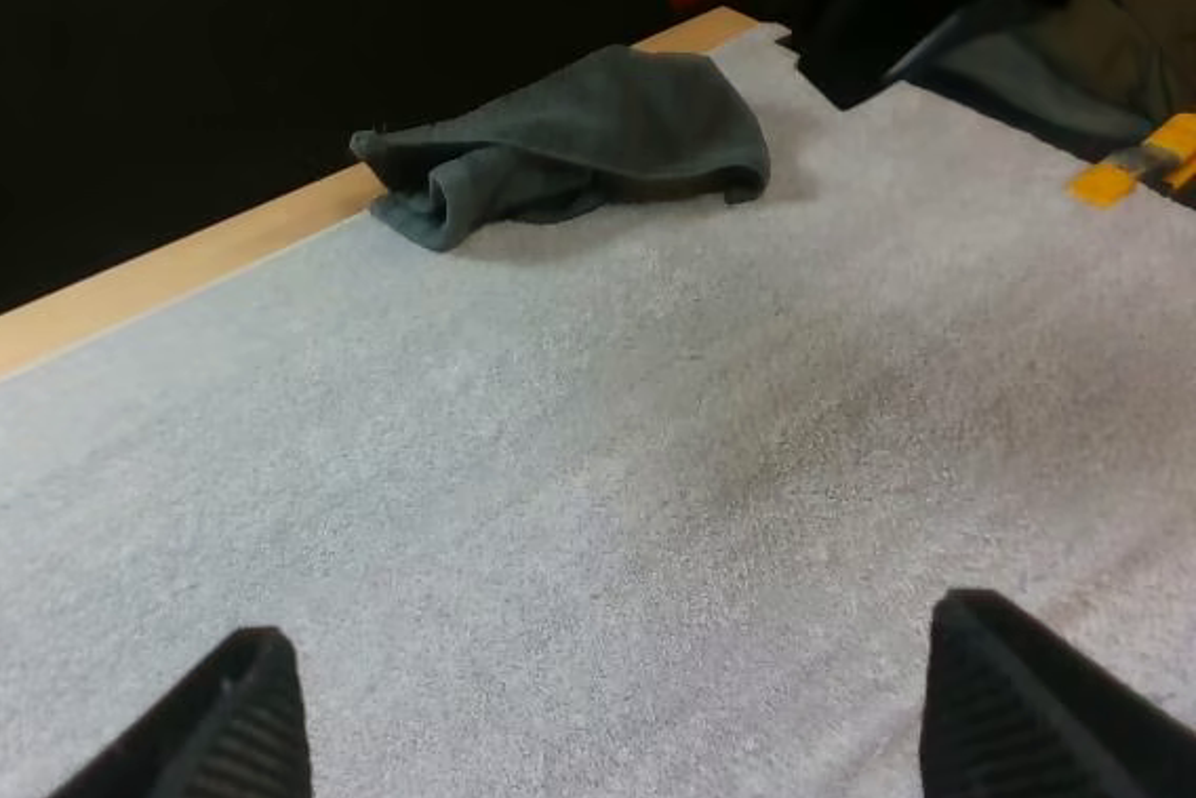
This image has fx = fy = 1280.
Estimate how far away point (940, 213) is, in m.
0.73
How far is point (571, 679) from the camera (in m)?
0.50
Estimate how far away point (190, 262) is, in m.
0.71
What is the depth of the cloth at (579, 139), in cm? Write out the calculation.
True size ≈ 22.5 cm
Edges: (378, 173), (750, 111)
Size in pixels = √((750 - 378)² + (173 - 111)²) = 377 px
Depth = focal length × true size / size in pixels = 1280 × 22.5 / 377 = 76.4 cm
